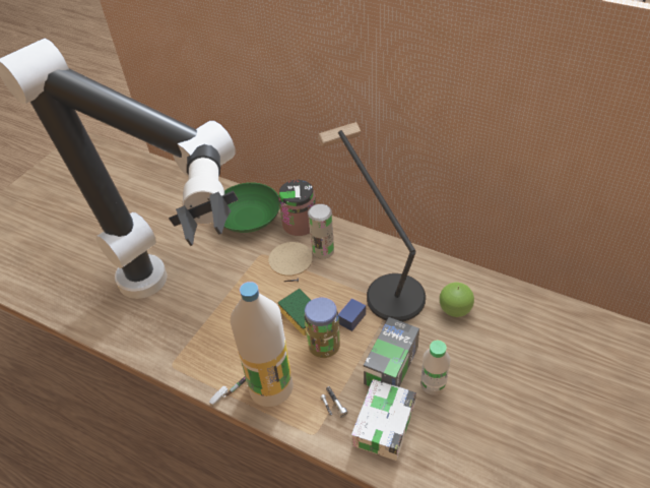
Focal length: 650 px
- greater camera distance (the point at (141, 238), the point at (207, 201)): the point at (141, 238)
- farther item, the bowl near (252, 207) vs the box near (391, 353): the bowl
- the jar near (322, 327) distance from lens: 4 ft
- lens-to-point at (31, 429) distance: 7 ft
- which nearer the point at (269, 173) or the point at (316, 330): the point at (316, 330)
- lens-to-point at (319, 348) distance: 4 ft
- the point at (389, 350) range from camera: 4 ft
